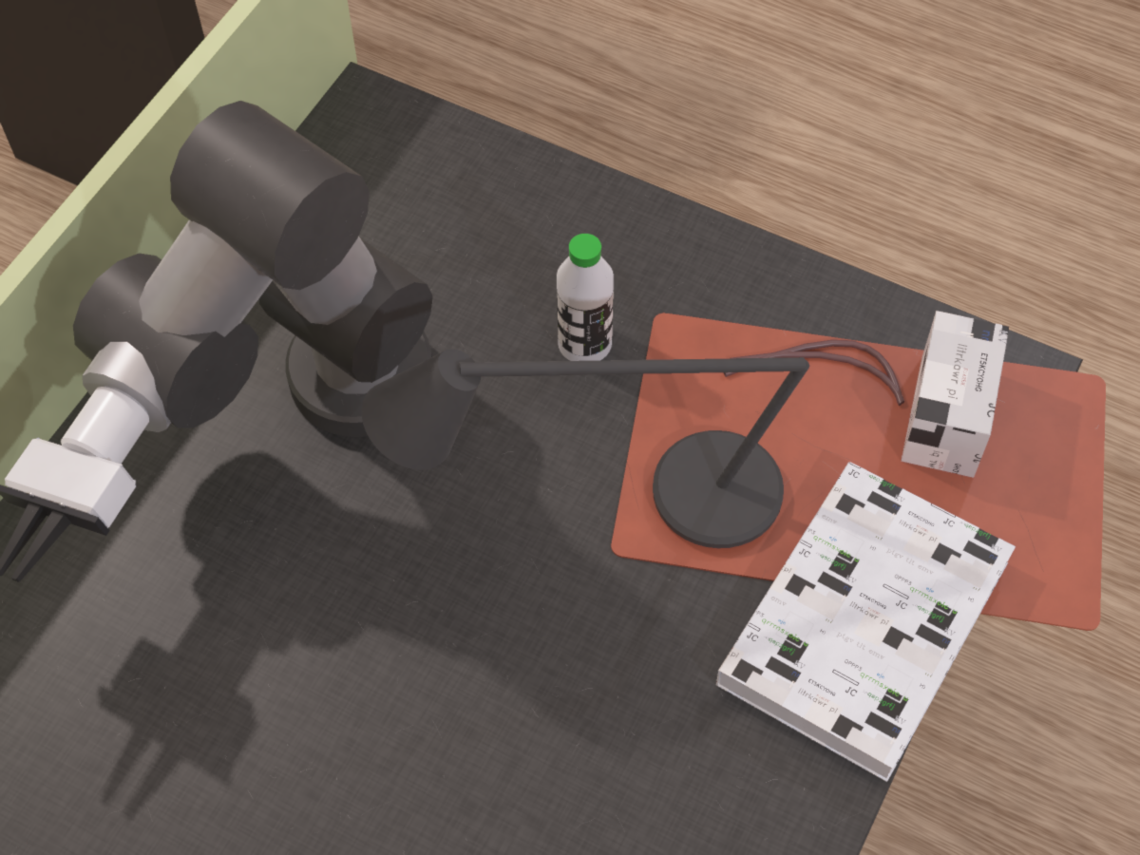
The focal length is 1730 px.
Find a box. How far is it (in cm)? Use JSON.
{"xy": [956, 394], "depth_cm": 161.3}
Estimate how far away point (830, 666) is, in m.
1.52
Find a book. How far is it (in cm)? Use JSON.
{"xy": [865, 619], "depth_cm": 154.7}
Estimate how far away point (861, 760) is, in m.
1.50
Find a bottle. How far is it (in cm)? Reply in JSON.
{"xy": [584, 301], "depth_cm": 164.0}
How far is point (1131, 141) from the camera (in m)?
2.84
